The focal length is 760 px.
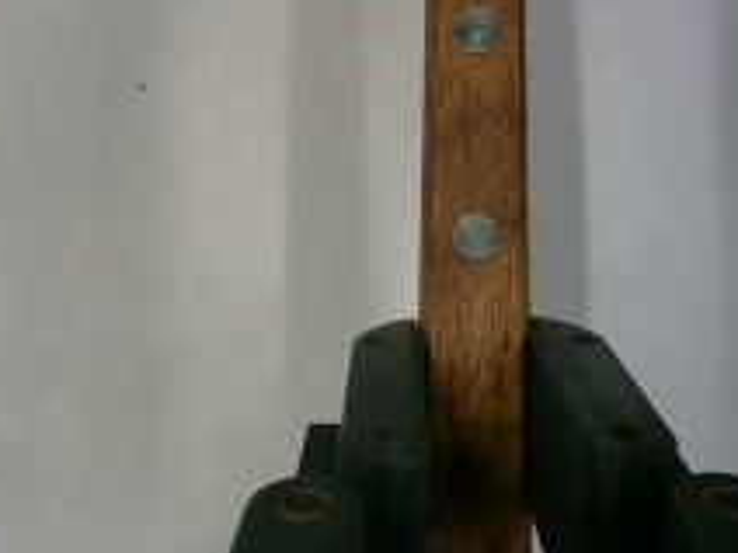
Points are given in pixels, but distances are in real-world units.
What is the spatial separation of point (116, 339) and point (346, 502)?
0.357 feet

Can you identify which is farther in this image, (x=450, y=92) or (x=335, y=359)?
(x=335, y=359)

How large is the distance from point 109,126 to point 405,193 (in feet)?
0.210

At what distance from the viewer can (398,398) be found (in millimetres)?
77

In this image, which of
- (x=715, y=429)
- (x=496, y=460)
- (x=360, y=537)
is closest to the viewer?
(x=360, y=537)

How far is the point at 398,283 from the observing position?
155 mm

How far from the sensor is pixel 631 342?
0.150 metres

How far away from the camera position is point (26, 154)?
16.6 cm

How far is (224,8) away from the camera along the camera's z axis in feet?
0.540

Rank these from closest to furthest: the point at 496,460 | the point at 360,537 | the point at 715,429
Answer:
the point at 360,537
the point at 496,460
the point at 715,429

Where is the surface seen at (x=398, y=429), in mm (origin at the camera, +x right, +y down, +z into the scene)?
(3, 15, 71)

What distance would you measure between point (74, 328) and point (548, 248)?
0.327 feet

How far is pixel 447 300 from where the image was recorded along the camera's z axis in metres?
0.086

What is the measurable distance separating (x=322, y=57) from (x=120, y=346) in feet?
0.241

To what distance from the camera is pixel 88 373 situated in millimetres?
160

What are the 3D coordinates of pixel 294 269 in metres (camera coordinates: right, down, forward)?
(-0.015, -0.001, 0.158)

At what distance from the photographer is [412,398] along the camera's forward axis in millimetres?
77

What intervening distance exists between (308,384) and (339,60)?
67 millimetres

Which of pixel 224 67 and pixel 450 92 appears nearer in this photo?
pixel 450 92

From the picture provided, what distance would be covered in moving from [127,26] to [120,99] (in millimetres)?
16

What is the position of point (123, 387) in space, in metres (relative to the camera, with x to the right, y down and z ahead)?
(-0.051, 0.023, 0.159)

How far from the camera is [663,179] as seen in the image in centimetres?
15.2
